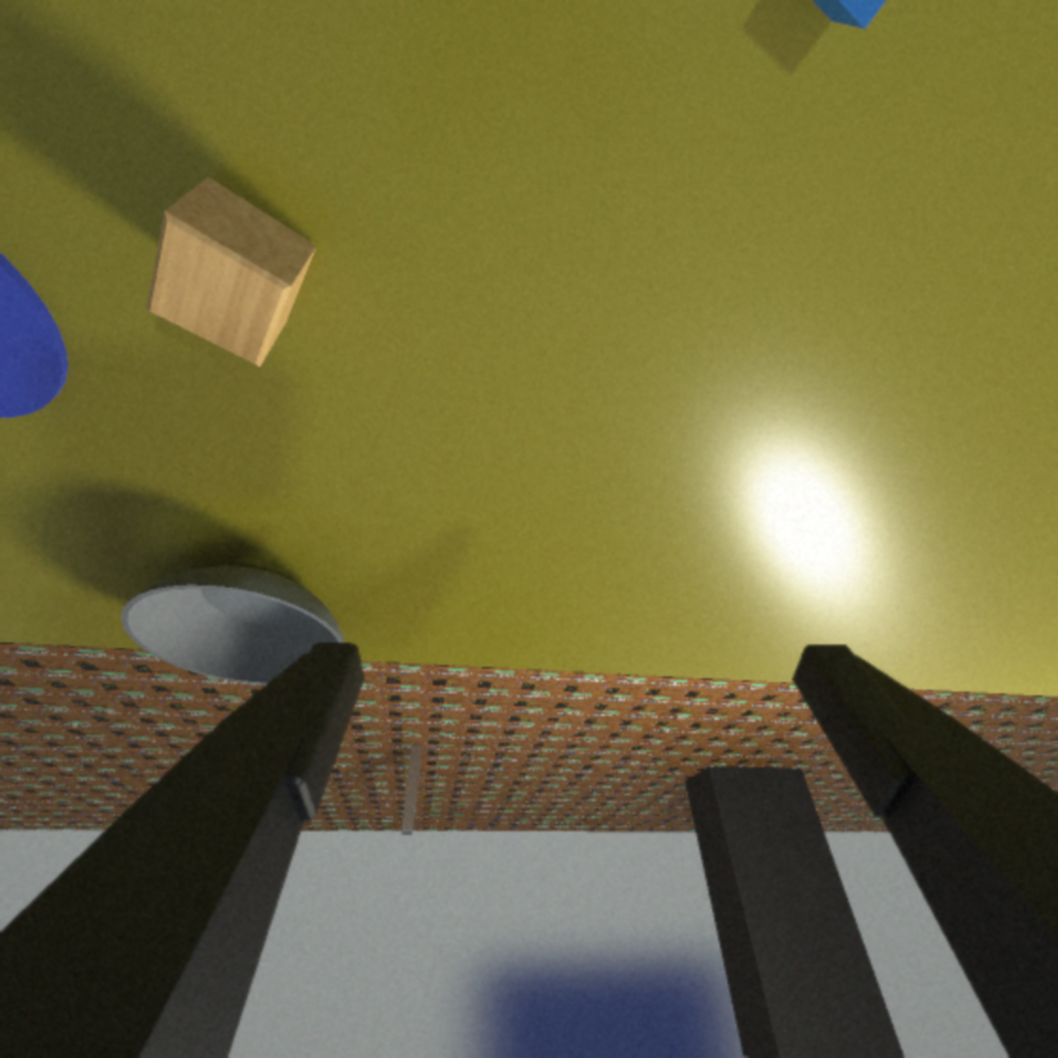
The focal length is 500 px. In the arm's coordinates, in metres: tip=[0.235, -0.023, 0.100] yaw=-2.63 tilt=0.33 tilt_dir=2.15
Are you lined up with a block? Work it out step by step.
Block: at (227, 271)
Going straight down, the gripper lands at: (542, 283)
Offset right in the image ≈ -0.089 m
Offset up in the image ≈ 0.017 m
Image right, in the arm's axes = (cos(yaw), sin(yaw)) = (cos(-2.63), sin(-2.63)) = (-0.872, -0.490)
Image up, in the arm's axes = (-sin(yaw), cos(yaw)) = (0.490, -0.872)
Move = offset right × image right + offset up × image up = -0.089 × (-0.872, -0.490) + 0.017 × (0.490, -0.872) = (0.086, 0.029) m
Goal = tip + move = (0.235, -0.023) + (0.086, 0.029) = (0.321, 0.006) m
Length of the move = √(0.086² + 0.029²) = 0.091 m
Lined up (within 0.02 m)? 0.091 ≥ 0.02, so no
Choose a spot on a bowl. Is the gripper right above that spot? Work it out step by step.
Bowl: at (229, 622)
Going straight down, the gripper lands at: (542, 283)
Offset right in the image ≈ -0.195 m
Offset up in the image ≈ -0.214 m
Image right, in the arm's axes = (cos(yaw), sin(yaw)) = (cos(-2.63), sin(-2.63)) = (-0.872, -0.490)
Image up, in the arm's axes = (-sin(yaw), cos(yaw)) = (0.490, -0.872)
Move = offset right × image right + offset up × image up = -0.195 × (-0.872, -0.490) + (-0.214) × (0.490, -0.872) = (0.065, 0.282) m
Goal = tip + move = (0.235, -0.023) + (0.065, 0.282) = (0.300, 0.259) m
Length of the move = √(0.065² + 0.282²) = 0.289 m
Lined up (within 0.02 m)? 0.289 ≥ 0.02, so no
